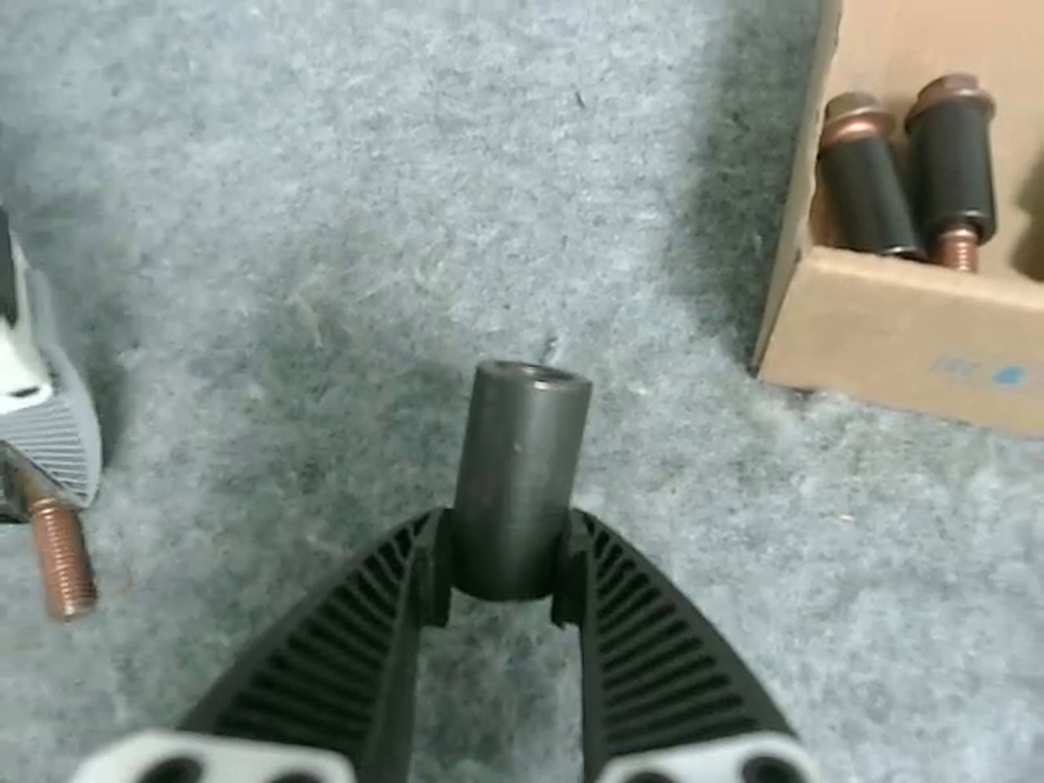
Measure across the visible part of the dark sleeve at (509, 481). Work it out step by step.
Physical size ≈ 1.9 cm
Opposite edges: (459, 472), (572, 493)
Size in the image = √((572 - 459)² + (493 - 472)²) = 115 px
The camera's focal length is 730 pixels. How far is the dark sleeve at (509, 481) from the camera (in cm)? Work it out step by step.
Depth = focal length × physical size / size in the image = 730 × 1.9 / 115 = 12.1 cm
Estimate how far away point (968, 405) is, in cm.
15.8
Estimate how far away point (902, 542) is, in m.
0.156
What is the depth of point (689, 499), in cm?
16.5
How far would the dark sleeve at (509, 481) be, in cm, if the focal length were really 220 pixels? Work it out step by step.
Depth = focal length × physical size / size in the image = 220 × 1.9 / 115 = 3.6 cm
